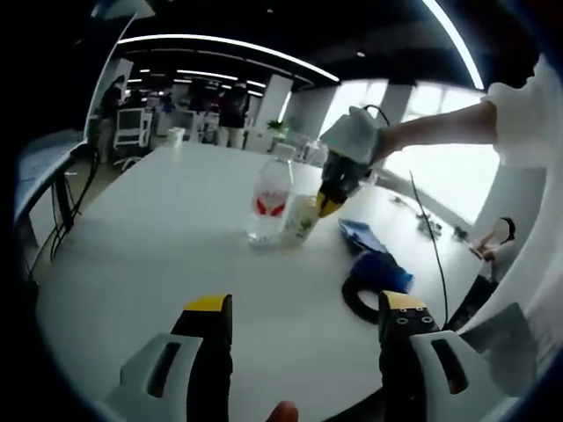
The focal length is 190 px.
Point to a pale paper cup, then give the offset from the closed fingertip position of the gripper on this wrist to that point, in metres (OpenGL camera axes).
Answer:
(300, 222), offset (0.004, 0.039, -0.218)

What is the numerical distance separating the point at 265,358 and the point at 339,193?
0.270 meters

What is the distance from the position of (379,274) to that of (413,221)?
80.3cm

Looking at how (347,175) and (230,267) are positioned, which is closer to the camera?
(230,267)

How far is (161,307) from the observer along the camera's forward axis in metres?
0.153

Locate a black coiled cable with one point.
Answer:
[358,302]

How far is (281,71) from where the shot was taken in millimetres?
4134

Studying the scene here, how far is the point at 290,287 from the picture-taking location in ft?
0.864

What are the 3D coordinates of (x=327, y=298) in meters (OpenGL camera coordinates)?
(0.043, -0.126, -0.265)

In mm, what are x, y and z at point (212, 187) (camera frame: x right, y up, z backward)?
(-240, 80, -470)

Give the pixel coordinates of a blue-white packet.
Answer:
(362, 236)

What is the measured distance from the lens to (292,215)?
0.342 m

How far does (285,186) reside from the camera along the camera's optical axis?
288 millimetres

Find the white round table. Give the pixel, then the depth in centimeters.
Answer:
(149, 237), 23.2 centimeters

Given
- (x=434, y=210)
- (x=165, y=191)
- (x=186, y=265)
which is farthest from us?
(x=434, y=210)

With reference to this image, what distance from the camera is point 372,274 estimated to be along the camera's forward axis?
32.1 centimetres

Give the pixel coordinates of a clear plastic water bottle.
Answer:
(271, 204)

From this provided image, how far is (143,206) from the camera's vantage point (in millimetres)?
288

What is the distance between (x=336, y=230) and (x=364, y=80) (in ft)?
13.783

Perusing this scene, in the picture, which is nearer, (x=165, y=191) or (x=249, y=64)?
(x=165, y=191)

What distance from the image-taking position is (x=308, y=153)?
3.415 metres

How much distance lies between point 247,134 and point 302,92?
12.432 feet
